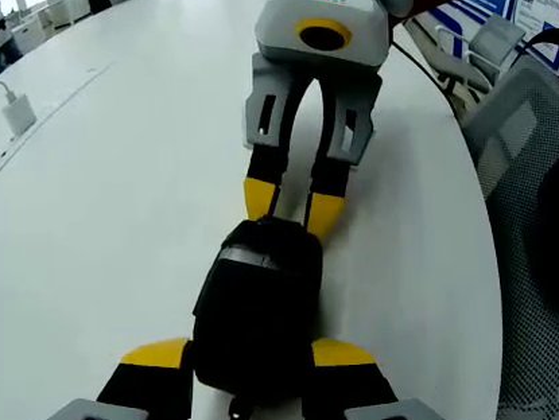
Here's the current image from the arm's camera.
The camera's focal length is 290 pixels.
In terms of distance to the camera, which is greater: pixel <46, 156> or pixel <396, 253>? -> Pixel <46, 156>.
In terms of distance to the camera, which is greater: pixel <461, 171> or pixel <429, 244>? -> Pixel <461, 171>.
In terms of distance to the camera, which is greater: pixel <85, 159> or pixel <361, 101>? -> Pixel <85, 159>.
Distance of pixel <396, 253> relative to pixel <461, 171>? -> 154mm.
